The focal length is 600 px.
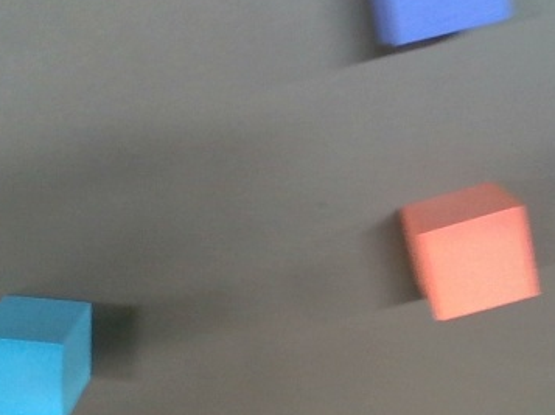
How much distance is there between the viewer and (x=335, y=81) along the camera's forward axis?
0.379 metres

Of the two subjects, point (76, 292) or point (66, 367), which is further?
point (76, 292)

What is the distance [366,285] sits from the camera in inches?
16.53

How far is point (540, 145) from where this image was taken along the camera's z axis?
391 millimetres

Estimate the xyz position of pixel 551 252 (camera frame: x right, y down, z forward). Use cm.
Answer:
(19.2, 3.2, 41.3)

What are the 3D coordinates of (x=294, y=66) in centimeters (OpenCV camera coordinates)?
(1.1, -8.8, 37.7)

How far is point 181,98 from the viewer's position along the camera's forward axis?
1.258 ft

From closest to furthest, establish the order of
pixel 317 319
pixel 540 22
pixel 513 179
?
pixel 540 22
pixel 513 179
pixel 317 319

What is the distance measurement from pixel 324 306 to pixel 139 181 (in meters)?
0.154

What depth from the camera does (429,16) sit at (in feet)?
1.007

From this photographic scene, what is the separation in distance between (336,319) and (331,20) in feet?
0.664

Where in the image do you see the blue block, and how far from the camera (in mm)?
[28,361], 368 mm

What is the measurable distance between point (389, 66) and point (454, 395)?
0.250m

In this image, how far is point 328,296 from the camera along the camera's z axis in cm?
42.3

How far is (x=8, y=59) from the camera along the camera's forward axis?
37.7cm

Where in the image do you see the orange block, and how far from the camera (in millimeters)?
[470, 252], 349 millimeters

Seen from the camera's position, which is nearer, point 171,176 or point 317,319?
point 171,176

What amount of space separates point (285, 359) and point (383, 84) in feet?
0.678

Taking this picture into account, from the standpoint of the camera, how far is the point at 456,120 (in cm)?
38.6
